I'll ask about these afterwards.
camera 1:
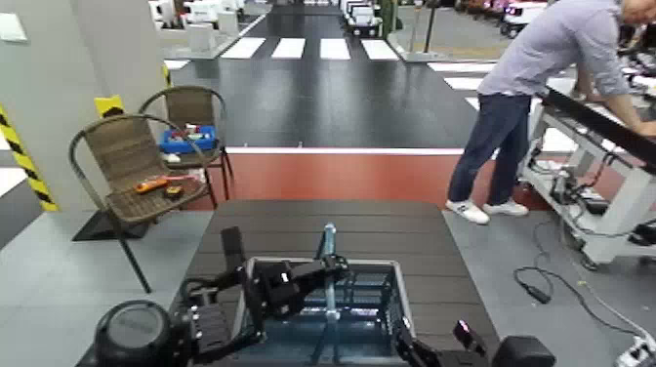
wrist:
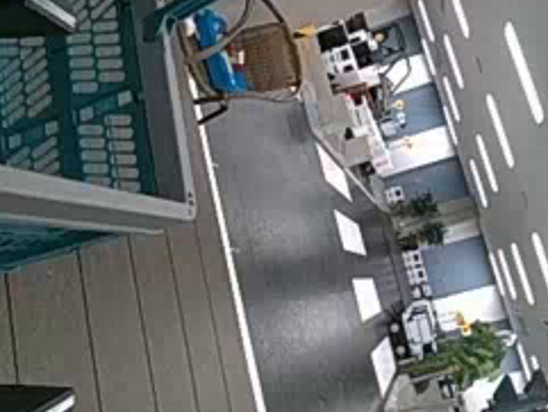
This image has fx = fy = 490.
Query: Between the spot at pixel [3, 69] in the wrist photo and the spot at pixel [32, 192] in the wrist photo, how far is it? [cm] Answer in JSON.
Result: {"answer_cm": 26.7}
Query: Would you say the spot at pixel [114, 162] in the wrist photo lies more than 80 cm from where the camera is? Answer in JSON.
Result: {"answer": false}
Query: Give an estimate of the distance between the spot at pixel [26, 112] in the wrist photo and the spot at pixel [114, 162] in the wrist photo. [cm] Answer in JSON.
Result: {"answer_cm": 10.0}
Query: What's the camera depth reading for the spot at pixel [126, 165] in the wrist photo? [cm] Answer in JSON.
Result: {"answer_cm": 34.4}
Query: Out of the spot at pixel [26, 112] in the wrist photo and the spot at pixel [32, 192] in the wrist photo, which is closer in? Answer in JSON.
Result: {"answer": "spot at pixel [32, 192] in the wrist photo"}
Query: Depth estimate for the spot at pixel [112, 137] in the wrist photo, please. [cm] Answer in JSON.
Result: {"answer_cm": 34.5}
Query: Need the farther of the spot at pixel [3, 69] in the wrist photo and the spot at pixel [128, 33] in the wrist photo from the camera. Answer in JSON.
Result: {"answer": "spot at pixel [3, 69] in the wrist photo"}
